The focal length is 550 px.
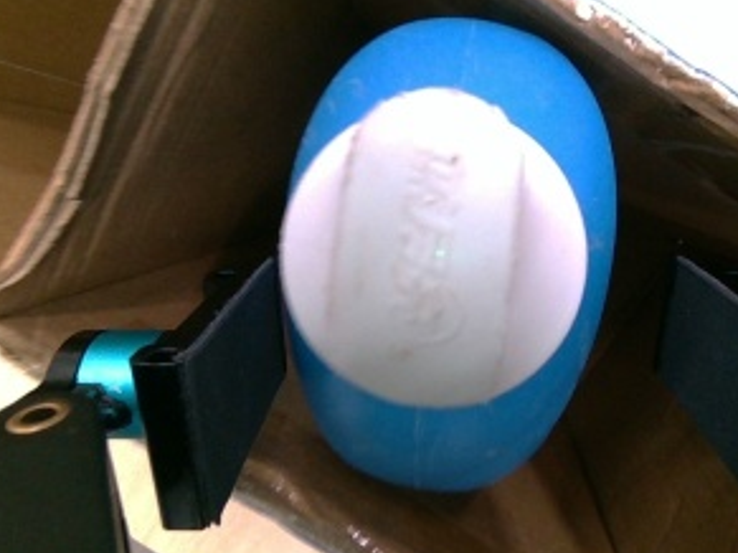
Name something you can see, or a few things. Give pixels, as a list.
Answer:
- bottle (452,267)

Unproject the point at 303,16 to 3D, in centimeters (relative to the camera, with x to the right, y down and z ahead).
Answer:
(-1.6, -6.3, 13.5)

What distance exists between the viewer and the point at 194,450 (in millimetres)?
70

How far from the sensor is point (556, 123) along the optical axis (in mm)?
61

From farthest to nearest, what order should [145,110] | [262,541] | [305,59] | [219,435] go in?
1. [262,541]
2. [305,59]
3. [145,110]
4. [219,435]

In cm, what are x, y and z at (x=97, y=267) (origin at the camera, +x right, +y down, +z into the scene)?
(-5.6, -0.2, 12.0)

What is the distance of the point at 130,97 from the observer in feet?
0.321

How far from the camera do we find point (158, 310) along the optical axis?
0.127 metres

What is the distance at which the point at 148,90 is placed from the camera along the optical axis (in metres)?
0.101

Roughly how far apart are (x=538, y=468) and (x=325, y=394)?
0.107 meters

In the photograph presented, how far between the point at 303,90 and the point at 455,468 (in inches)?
4.54

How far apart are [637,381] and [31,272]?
18.3cm

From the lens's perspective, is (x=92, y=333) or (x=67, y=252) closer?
(x=92, y=333)

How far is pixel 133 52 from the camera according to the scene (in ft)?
0.302

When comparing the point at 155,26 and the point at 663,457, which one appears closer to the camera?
the point at 155,26

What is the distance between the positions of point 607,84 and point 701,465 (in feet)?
0.343

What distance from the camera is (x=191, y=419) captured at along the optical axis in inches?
2.73

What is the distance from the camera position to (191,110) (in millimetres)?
118
